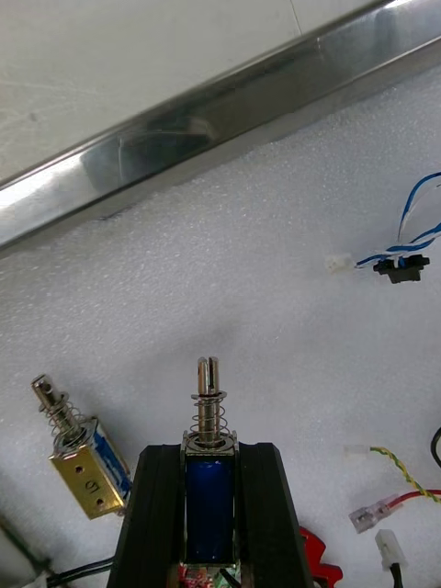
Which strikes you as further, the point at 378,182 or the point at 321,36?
the point at 378,182

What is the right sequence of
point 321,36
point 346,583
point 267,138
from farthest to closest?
1. point 346,583
2. point 267,138
3. point 321,36

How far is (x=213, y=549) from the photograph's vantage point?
0.091 m

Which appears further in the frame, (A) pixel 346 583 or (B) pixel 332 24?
(A) pixel 346 583

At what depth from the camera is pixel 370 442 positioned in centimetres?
14.6

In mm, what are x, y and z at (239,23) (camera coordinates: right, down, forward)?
(8, -73, 99)

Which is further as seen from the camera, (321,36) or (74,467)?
(74,467)

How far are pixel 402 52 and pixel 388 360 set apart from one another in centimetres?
10.0

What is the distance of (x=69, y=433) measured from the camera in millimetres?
117

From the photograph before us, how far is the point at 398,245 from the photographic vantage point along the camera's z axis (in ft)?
0.396

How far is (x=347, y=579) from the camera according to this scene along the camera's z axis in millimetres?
172

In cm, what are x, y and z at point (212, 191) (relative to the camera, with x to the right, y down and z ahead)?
(0.0, -2.8, 10.9)

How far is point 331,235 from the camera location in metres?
0.117

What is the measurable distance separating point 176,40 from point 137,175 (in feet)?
0.156

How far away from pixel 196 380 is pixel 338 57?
0.337 ft

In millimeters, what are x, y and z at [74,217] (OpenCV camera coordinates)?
(-32, -16, 83)

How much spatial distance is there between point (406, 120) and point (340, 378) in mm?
90

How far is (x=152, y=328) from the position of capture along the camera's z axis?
0.120m

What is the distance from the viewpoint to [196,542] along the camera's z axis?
92 millimetres

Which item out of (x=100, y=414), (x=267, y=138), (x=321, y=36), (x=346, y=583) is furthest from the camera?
(x=346, y=583)

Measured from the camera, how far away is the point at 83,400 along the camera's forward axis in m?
0.124

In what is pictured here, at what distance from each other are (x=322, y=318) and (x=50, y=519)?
0.130 m

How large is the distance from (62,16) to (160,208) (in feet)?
0.181
